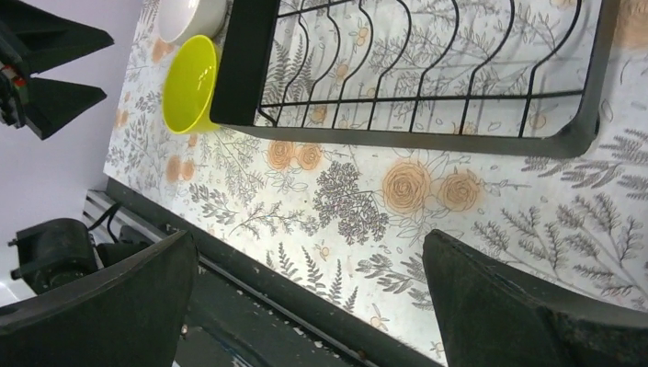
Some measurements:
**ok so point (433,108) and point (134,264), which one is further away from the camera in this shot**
point (433,108)

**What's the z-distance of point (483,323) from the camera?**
~10cm

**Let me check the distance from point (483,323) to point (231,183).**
~38cm

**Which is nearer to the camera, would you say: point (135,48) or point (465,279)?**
point (465,279)

